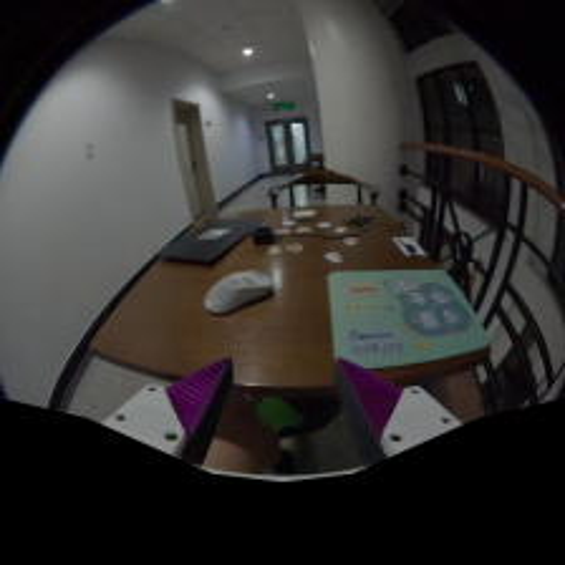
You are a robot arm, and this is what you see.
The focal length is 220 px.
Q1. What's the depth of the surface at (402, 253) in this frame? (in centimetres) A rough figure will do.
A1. 45

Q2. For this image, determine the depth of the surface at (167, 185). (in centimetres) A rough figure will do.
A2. 233

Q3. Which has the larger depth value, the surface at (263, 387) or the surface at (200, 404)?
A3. surface at (263, 387)

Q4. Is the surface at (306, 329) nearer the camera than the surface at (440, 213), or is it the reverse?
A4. surface at (306, 329)

